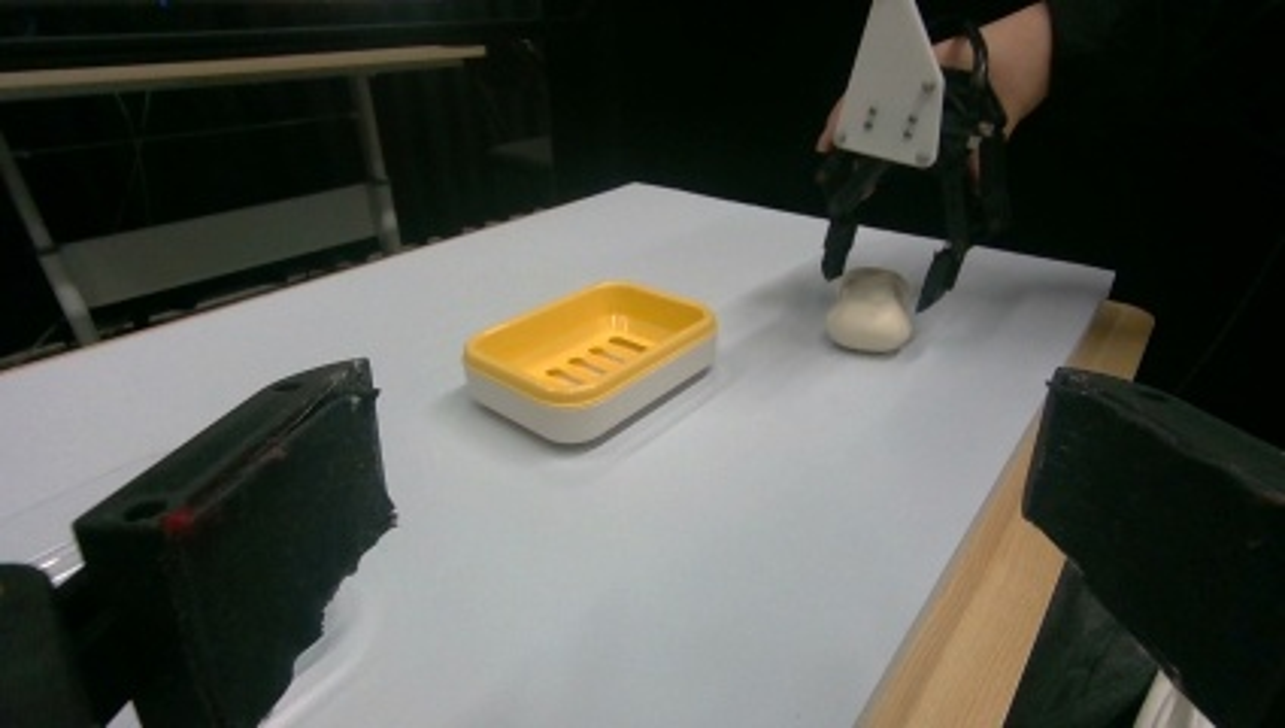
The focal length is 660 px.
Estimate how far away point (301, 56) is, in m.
1.153
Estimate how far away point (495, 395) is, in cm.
33.4
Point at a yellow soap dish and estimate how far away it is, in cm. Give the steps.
Pixel: (577, 362)
Opposite edges: (489, 405), (706, 312)
Apparent size = sqrt((706 - 489)^2 + (405 - 312)^2) = 236 px
Physical size: about 13.5 cm
Distance = focal length * physical size / apparent size = 660 * 13.5 / 236 = 37.8 cm
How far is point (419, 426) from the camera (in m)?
0.345
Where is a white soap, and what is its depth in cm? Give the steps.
Pixel: (871, 320)
Opposite edges: (831, 309), (910, 309)
Apparent size = 910 - 831 = 79 px
Physical size: about 4.8 cm
Distance = focal length * physical size / apparent size = 660 * 4.8 / 79 = 40.1 cm
